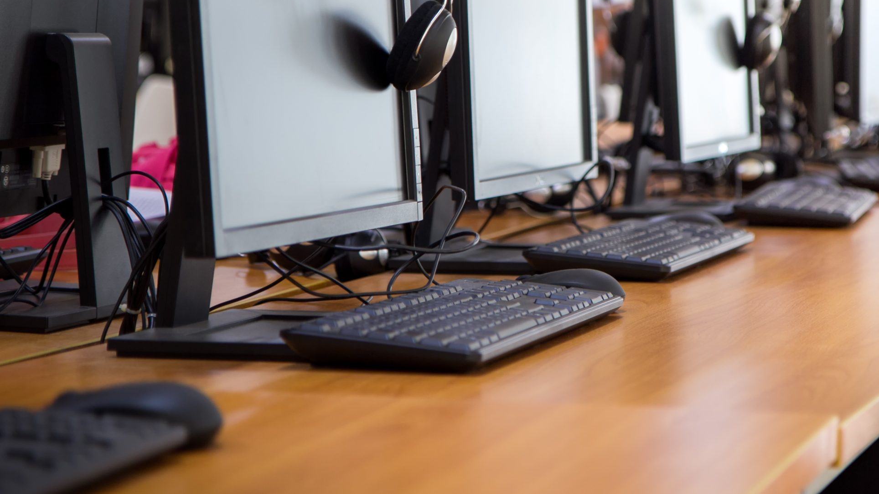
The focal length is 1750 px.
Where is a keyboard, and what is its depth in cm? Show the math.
Location: (448, 325)
Edges: (290, 346), (623, 302)
Size in the image = √((623 − 290)² + (346 − 302)²) = 336 px
Real size ≈ 27.4 cm
Distance from the camera = focal length × real size / size in the image = 1750 × 27.4 / 336 = 142.7 cm
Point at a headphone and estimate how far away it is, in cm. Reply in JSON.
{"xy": [428, 16], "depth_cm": 154.6}
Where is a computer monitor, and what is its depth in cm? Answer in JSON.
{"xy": [279, 69], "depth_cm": 144.7}
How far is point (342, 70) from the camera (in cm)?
152.3
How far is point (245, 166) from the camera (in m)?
1.408
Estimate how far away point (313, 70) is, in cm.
148.8
